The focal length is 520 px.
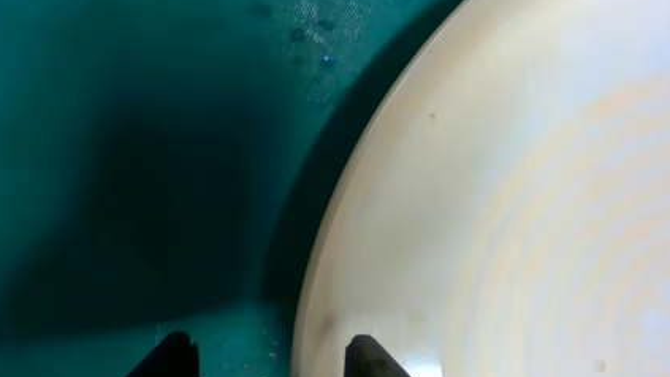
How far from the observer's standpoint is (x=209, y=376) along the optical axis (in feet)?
0.366

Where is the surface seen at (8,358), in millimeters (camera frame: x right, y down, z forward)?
(-69, 36, 101)

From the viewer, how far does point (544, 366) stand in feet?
0.386

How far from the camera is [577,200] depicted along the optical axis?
11.4cm

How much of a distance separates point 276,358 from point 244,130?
0.051m

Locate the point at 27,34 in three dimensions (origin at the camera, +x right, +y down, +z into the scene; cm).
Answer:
(-5.9, -3.0, 9.1)

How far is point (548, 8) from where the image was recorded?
104 millimetres

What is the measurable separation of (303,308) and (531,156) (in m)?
0.056

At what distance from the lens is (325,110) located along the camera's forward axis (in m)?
0.106

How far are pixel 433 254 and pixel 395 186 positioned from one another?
0.016 meters

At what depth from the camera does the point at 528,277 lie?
4.47 inches

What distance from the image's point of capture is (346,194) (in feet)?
0.335

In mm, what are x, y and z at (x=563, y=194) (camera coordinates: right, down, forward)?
(47, 1, 113)

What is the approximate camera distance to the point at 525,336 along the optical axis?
0.115 meters

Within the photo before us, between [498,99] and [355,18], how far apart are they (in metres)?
0.032

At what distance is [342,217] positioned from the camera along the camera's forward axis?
0.103 metres
